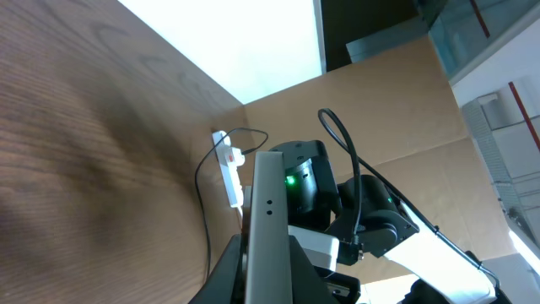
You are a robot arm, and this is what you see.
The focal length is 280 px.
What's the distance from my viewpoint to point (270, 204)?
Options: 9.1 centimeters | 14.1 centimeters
9.1 centimeters
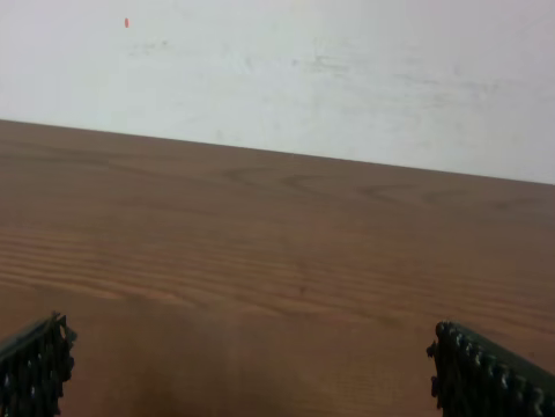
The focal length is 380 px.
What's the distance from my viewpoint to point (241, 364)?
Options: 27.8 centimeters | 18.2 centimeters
27.8 centimeters
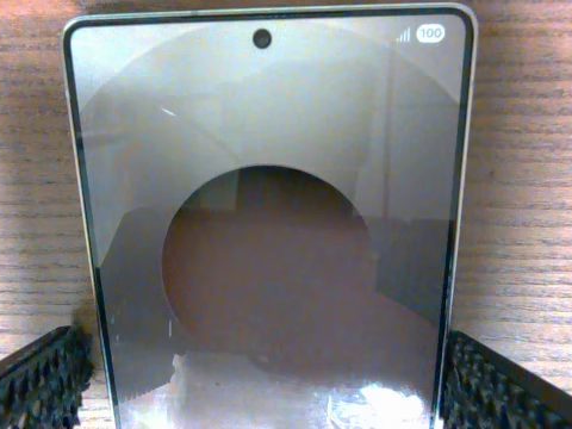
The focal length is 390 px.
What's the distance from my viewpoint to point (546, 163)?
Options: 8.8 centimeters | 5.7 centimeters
8.8 centimeters
